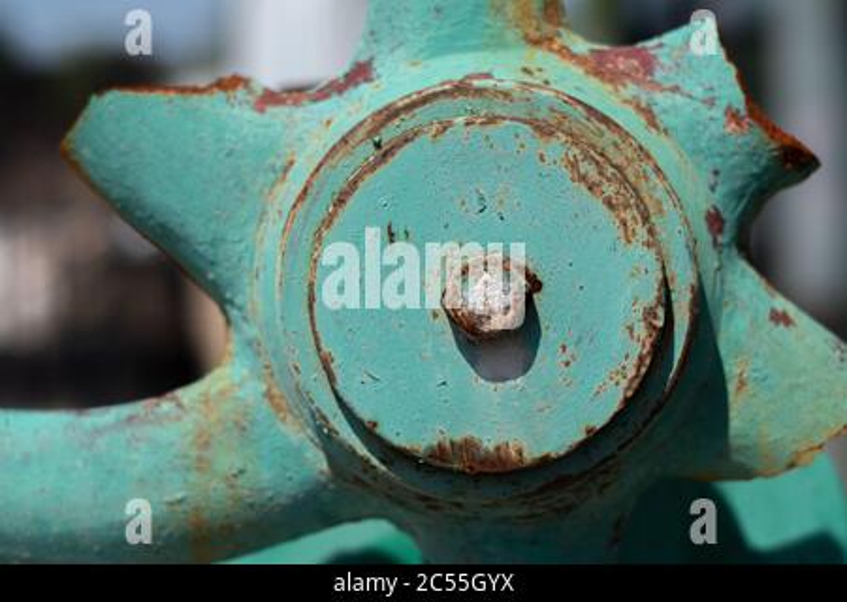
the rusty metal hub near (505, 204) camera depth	0.60 meters
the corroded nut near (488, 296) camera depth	0.59 meters
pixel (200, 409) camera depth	0.66 meters
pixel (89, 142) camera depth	0.66 meters
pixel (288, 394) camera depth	0.65 meters
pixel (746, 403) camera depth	0.64 meters
